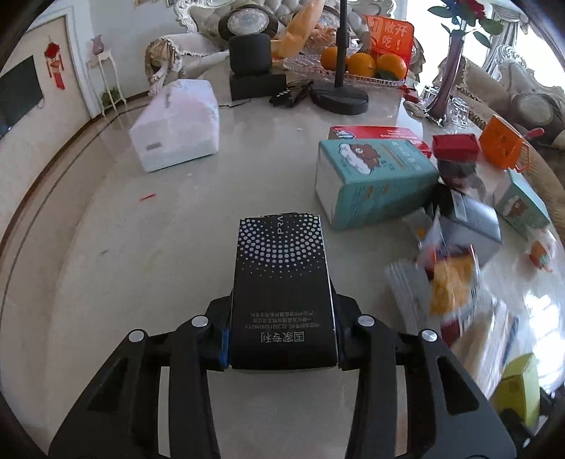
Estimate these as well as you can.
[INFO] the white tissue pack located at (177,127) z-depth: 181 millimetres.
[INFO] camera-to-pale marble table located at (159,247) distance: 147 millimetres.
[INFO] viewer distance to the cartoon bear located at (369,155): 130 millimetres.
[INFO] real distance the cartoon bear located at (369,155) to the pale marble table located at (159,247): 165 millimetres.
[INFO] estimated 3D distance, the white tissue pack located at (177,127) to the spot at (339,335): 218 millimetres.
[INFO] the spot at (260,279) depth estimate: 86 millimetres.
[INFO] the spot at (406,227) distance from lens: 156 millimetres.
